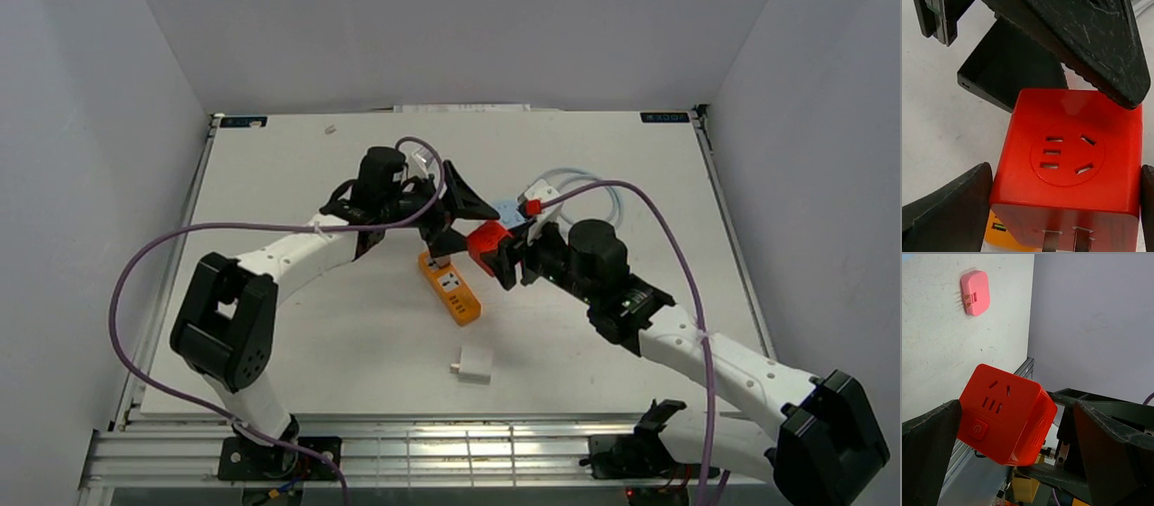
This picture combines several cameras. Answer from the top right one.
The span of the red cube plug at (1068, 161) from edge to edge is 6 cm.
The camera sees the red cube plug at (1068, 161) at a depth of 14 cm.
